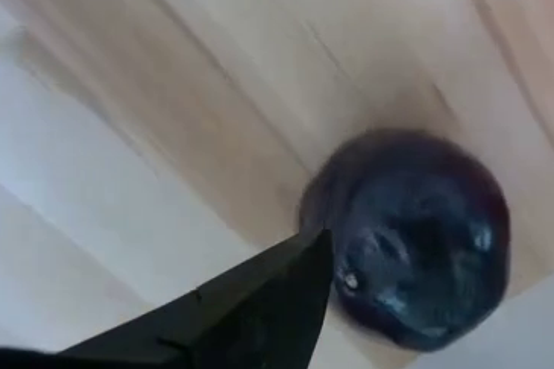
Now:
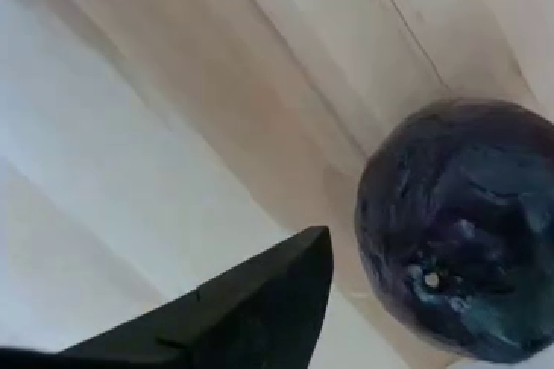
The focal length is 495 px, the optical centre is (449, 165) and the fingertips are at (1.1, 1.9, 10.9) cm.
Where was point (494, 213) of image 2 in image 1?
[403, 225]
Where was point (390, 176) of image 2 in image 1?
[321, 196]
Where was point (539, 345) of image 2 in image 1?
[451, 335]
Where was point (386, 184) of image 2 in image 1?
[318, 202]
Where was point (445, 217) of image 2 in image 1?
[363, 230]
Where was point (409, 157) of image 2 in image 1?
[333, 181]
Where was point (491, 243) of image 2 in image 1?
[401, 251]
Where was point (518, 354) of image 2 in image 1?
[434, 343]
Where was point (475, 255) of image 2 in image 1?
[389, 261]
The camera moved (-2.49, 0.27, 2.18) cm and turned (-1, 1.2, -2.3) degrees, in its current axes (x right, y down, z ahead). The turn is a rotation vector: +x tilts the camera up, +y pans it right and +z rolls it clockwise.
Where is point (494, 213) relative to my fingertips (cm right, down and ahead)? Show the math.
Same point in image 1: (403, 225)
Lens distortion: small
Without the rotation = (403, 225) rotated by (1, -1.2, 2.3) degrees = (390, 214)
Parallax in x = 390 - 494 = -104 px
Pixels from centre = 390 - 449 = -59 px
Depth = (focal length * move right - pixels from centre * move ahead) / parallax = (495 * (-2.49) - (-59) * 2.18) / (-104) = (-1232.55 - (-128.62)) / (-104) = -1103.93 / (-104) = 10.6 cm
Right of the camera = (x - centre x) * depth / focal length = (494 - 449) * 10.6 / 495 = 1.0 cm
Down from the camera = (y - centre y) * depth / focal length = (213 - 165) * 10.6 / 495 = 1.0 cm
Offset = (right, down, depth) - fingertips = (1.0, 1.0, 10.6) - (1.1, 1.9, 10.9) = (-0.1, -0.9, -0.3) cm
If I closed now, would that point be between the fingertips? yes
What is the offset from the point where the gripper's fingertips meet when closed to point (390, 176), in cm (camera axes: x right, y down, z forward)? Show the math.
Same point in image 1: (321, 196)
Lens distortion: small
Without the rotation = (321, 196) rotated by (1, -1.2, 2.3) degrees = (309, 182)
Parallax in x = 309 - 390 = -81 px
Pixels from centre = 309 - 449 = -140 px
Depth = (focal length * move right - pixels from centre * move ahead) / parallax = (495 * (-2.49) - (-140) * 2.18) / (-81) = (-1232.55 - (-305.2)) / (-81) = -927.35 / (-81) = 11.4 cm
Right of the camera = (x - centre x) * depth / focal length = (390 - 449) * 11.4 / 495 = -1.4 cm
Down from the camera = (y - centre y) * depth / focal length = (176 - 165) * 11.4 / 495 = 0.3 cm
Offset = (right, down, depth) - fingertips = (-1.4, 0.3, 11.4) - (1.1, 1.9, 10.9) = (-2.5, -1.6, 0.5) cm
If I closed now, would that point be between the fingertips? maybe
